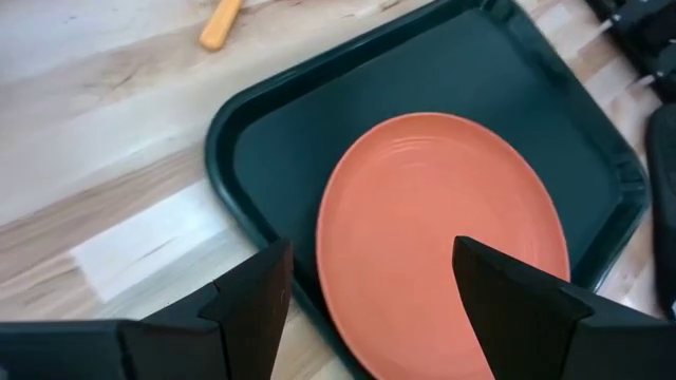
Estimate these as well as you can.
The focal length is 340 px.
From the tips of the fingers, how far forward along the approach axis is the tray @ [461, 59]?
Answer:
The axial distance from the jaws to the tray @ [461, 59] is 0.353 m.
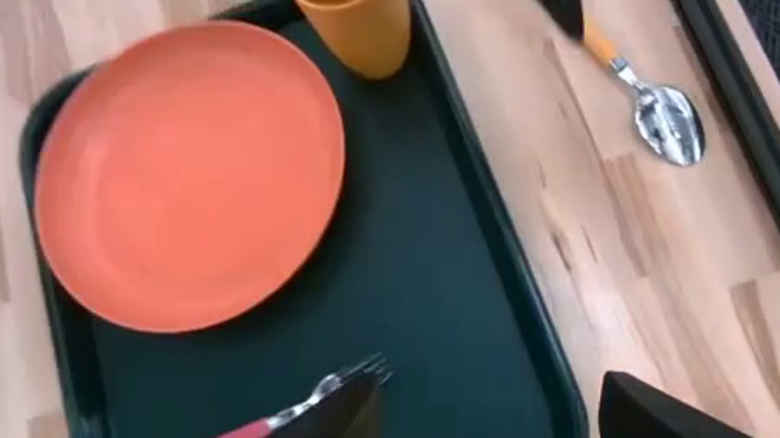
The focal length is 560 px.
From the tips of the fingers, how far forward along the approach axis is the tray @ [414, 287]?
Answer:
The axial distance from the jaws to the tray @ [414, 287] is 0.289 m.
